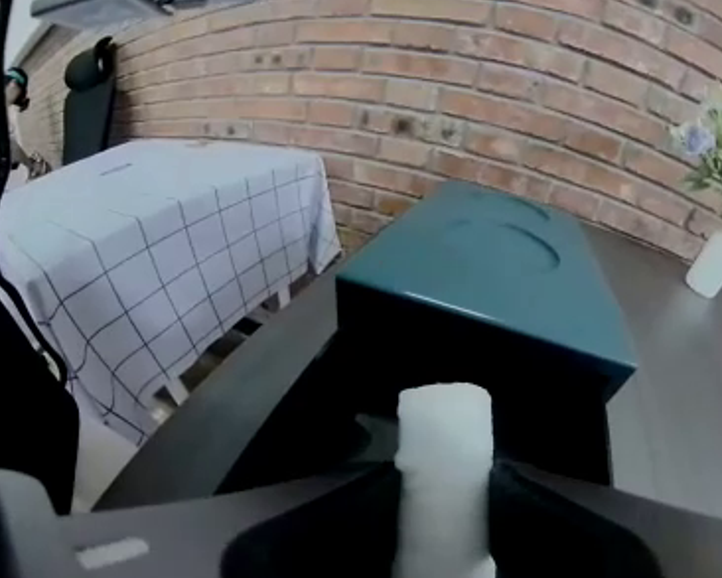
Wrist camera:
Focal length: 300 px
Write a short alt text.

A gripper camera view of a teal box on a dark table beside a brick wall.

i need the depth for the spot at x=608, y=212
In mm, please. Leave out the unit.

438

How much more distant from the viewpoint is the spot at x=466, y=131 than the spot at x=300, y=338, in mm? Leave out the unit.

303

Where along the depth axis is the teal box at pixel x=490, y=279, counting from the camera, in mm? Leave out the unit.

145

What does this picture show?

A wide-angle view shows a teal-topped box on a dark table, with a cloth-covered table to the left, flowers in a white vase to the right and a brick wall behind.

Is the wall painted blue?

No, it's bare brick.

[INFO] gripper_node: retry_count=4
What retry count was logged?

The logged retry count was 4.

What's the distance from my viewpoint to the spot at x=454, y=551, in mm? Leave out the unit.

69

